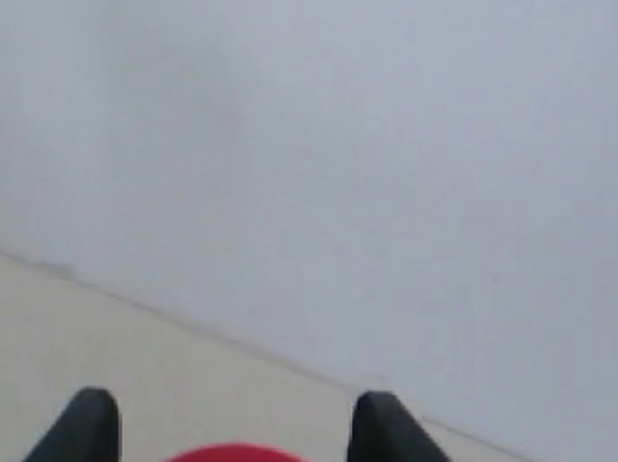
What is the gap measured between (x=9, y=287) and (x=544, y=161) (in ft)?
0.989

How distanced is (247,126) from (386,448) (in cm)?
30.4

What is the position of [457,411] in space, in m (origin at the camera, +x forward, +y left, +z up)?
(0.482, -0.080, -0.098)

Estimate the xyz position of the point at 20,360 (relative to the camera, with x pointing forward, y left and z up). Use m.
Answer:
(0.457, 0.154, -0.069)

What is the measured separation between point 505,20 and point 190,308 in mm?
252

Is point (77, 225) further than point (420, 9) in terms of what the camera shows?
Yes

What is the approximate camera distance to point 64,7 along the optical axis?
37.9cm

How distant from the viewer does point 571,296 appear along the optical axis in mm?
401

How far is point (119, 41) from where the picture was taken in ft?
1.260

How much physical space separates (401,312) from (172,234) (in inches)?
4.97

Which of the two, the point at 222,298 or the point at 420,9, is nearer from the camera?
the point at 420,9

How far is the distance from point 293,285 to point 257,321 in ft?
0.132

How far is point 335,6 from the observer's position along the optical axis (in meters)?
0.340

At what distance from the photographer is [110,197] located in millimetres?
455

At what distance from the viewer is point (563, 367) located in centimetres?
43.3

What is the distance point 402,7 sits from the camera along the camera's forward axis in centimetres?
33.3

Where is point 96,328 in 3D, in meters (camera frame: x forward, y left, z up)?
(0.482, 0.119, -0.055)

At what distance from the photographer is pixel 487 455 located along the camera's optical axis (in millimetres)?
482

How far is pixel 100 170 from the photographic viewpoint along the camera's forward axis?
0.444 meters

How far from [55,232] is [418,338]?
21.0 cm
